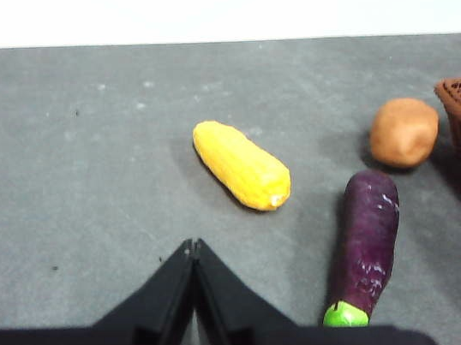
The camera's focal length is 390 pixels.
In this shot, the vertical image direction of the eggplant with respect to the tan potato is down.
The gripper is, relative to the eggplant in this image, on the left.
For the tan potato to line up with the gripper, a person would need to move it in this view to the left.
